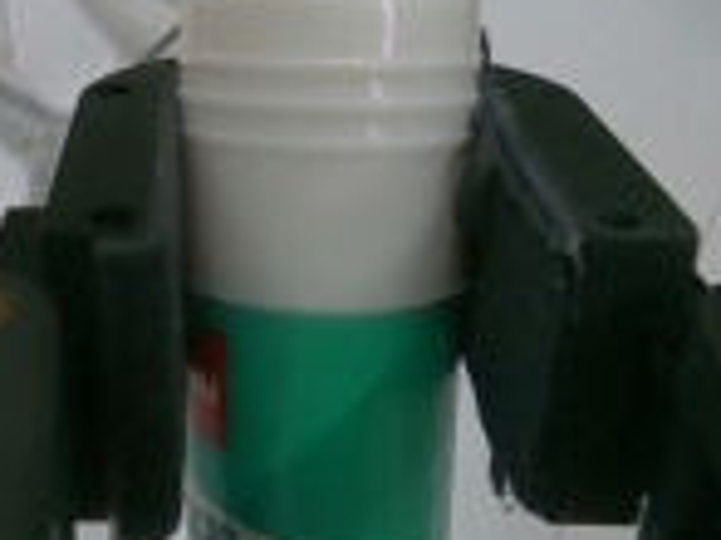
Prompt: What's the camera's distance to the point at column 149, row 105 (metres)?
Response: 0.099

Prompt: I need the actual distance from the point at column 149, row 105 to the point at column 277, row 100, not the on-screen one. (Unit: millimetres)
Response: 13

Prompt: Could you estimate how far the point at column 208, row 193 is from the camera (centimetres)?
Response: 9.8

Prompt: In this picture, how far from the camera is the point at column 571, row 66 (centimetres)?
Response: 35.3

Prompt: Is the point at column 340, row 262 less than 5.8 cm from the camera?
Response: no

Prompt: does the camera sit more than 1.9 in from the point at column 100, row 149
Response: yes

